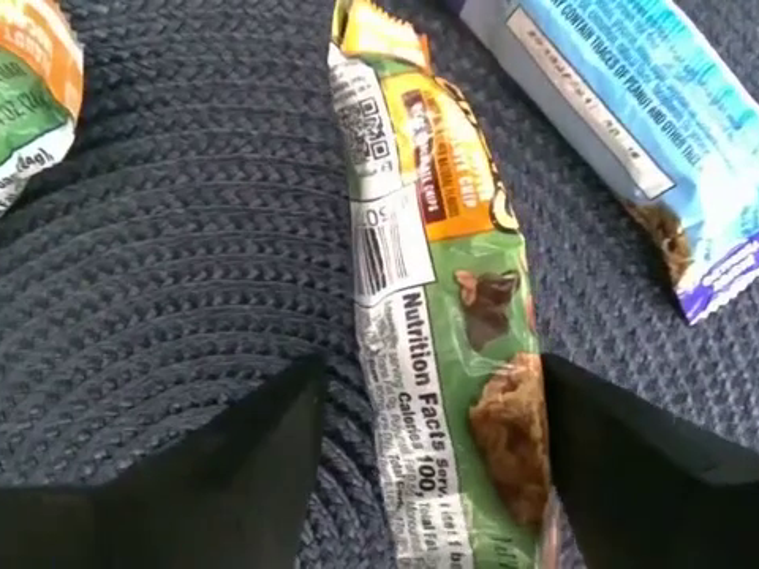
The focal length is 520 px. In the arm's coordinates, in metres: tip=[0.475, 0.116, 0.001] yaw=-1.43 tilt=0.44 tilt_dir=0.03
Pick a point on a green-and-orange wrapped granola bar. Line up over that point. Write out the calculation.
Green-and-orange wrapped granola bar: at (443, 301)
Going straight down, the gripper lands at: (427, 373)
Error right in the picture ≈ -0.001 m
Error up in the picture ≈ 0.014 m
Picture right, in the arm's axes = (cos(yaw), sin(yaw)) = (cos(-1.43), sin(-1.43)) = (0.140, -0.990)
Picture up, in the arm's axes = (-sin(yaw), cos(yaw)) = (0.990, 0.140)
Move = error right × picture right + error up × picture up = -0.001 × (0.140, -0.990) + 0.014 × (0.990, 0.140) = (0.014, 0.003) m
Goal = tip + move = (0.475, 0.116) + (0.014, 0.003) = (0.489, 0.119) m
Distance to move = √(0.014² + 0.003²) = 0.014 m
Lined up to begin with (within 0.02 m)? 0.014 < 0.02, so yes
